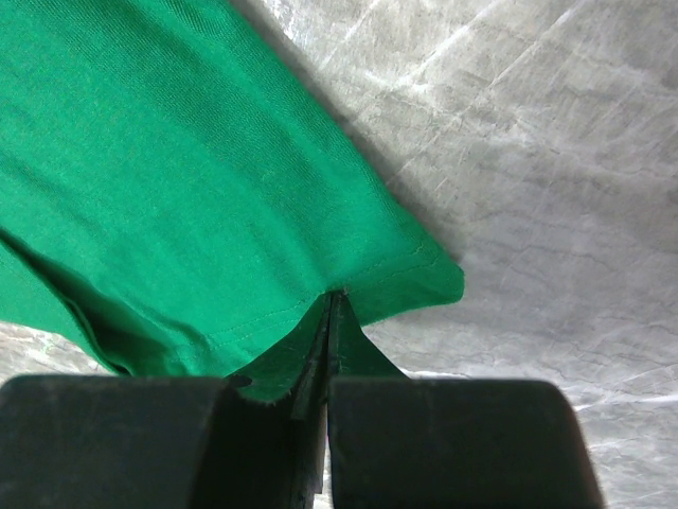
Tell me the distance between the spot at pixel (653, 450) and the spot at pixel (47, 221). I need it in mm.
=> It's about 258 millimeters.
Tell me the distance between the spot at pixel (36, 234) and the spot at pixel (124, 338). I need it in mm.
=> It's about 62 millimeters.
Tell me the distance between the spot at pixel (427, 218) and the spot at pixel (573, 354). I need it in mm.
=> It's about 75 millimeters.
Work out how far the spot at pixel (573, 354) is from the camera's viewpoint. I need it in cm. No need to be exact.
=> 14 centimeters from the camera.
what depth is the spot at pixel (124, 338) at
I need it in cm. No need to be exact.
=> Roughly 20 centimeters.
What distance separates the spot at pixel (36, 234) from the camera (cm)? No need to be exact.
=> It's roughly 16 centimeters from the lens.
